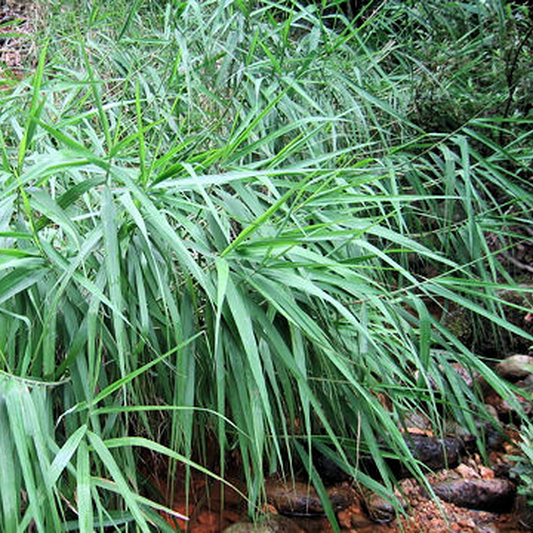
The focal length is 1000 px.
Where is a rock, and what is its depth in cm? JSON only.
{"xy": [304, 498], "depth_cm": 165.0}
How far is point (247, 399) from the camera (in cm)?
138.8
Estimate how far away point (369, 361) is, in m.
1.489
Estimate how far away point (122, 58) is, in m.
1.964
